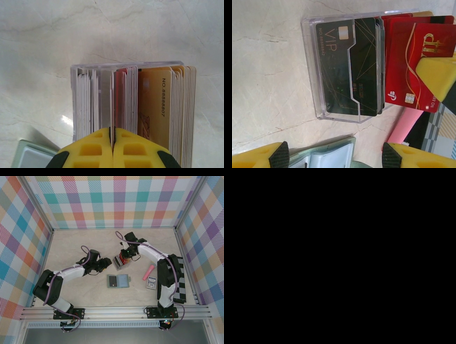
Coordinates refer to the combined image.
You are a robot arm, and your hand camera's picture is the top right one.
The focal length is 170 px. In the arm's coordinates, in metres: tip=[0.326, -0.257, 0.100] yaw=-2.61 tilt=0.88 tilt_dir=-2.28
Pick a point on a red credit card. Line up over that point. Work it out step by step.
Red credit card: pixel (400, 59)
Going straight down, the gripper lands at: (263, 116)
Error right in the picture ≈ 0.106 m
Error up in the picture ≈ 0.044 m
Picture right, in the arm's axes = (cos(yaw), sin(yaw)) = (cos(-2.61), sin(-2.61)) = (-0.862, -0.507)
Picture up, in the arm's axes = (-sin(yaw), cos(yaw)) = (0.507, -0.862)
Move = error right × picture right + error up × picture up = 0.106 × (-0.862, -0.507) + 0.044 × (0.507, -0.862) = (-0.069, -0.092) m
New position = tip + move = (0.326, -0.257) + (-0.069, -0.092) = (0.257, -0.349) m
Distance to move = √((-0.069)² + (-0.092)²) = 0.115 m
Lined up to begin with (within 0.02 m)? 0.115 ≥ 0.02, so no
